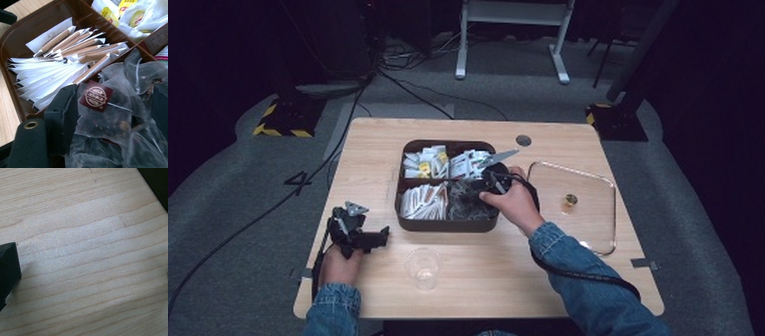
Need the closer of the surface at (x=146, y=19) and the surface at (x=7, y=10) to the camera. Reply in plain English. Between the surface at (x=7, y=10) and the surface at (x=146, y=19), the nearer to the camera turns out to be the surface at (x=146, y=19).
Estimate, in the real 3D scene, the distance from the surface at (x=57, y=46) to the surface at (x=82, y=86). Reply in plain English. Going straight from the surface at (x=57, y=46) to the surface at (x=82, y=86) covers 0.083m.
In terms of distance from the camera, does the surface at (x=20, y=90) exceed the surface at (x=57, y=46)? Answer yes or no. no
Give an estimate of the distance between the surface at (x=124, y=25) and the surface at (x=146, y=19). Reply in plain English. The surface at (x=146, y=19) lies at a distance from the surface at (x=124, y=25) of about 0.028m.
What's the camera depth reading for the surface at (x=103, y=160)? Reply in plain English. The camera sees the surface at (x=103, y=160) at a depth of 0.113m.
